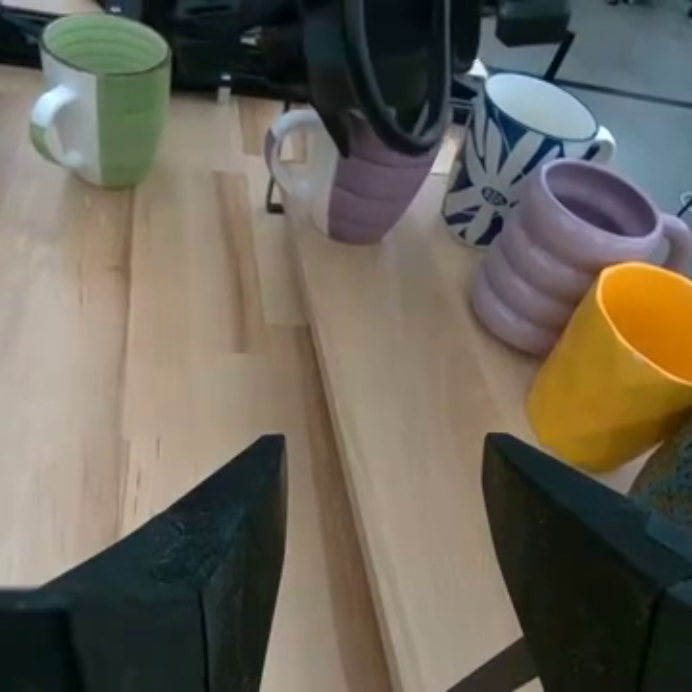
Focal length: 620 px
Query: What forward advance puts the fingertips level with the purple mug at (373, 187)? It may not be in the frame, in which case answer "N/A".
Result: I'd say 316 mm.
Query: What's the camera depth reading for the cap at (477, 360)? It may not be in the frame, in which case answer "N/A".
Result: N/A
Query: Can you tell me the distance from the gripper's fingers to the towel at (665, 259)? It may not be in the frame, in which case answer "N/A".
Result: N/A
